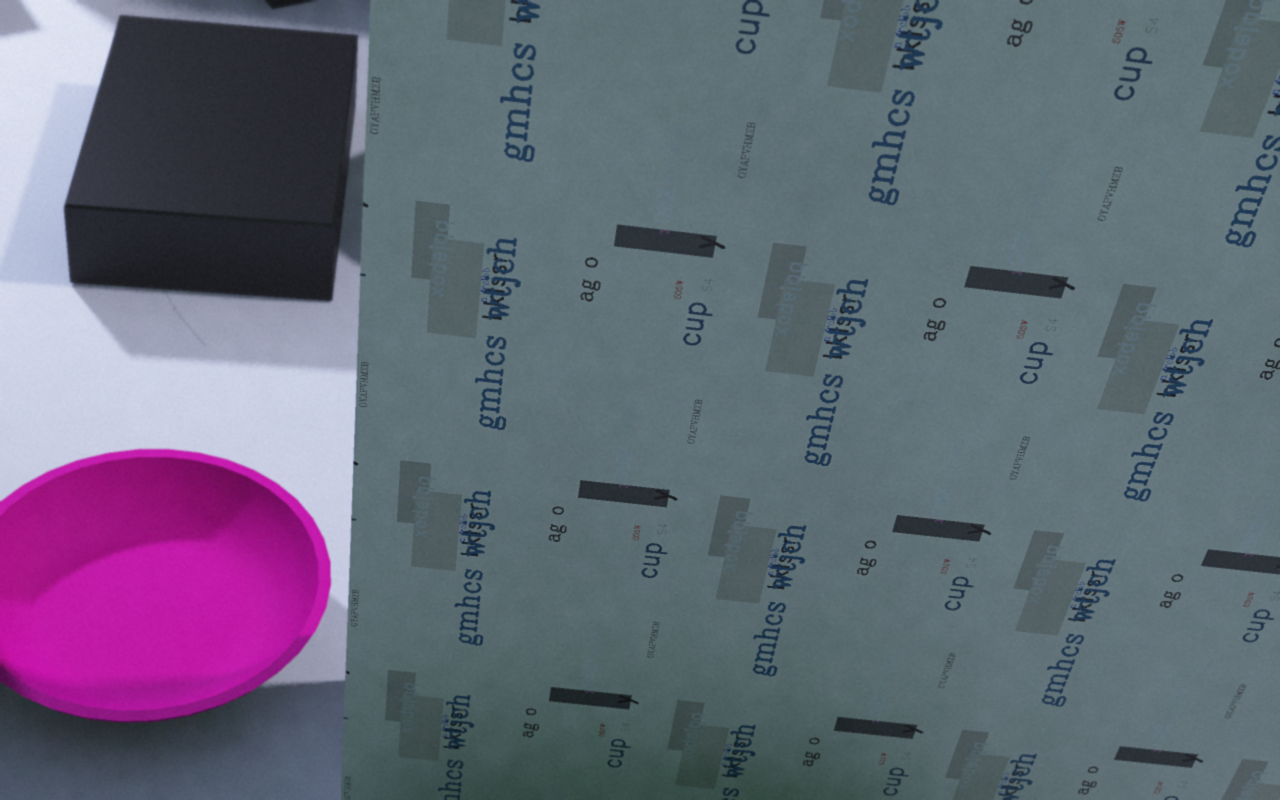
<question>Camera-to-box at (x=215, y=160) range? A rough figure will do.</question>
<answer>23 inches.</answer>
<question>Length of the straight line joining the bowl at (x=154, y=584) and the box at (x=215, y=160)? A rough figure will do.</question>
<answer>6 inches.</answer>
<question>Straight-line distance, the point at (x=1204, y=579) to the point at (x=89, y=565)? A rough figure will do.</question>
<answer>11 inches.</answer>
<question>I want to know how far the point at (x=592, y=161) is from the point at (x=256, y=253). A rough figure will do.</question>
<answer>11 inches.</answer>
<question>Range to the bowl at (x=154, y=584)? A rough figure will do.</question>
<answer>19 inches.</answer>
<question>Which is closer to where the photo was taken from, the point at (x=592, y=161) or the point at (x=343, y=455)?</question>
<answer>The point at (x=592, y=161).</answer>
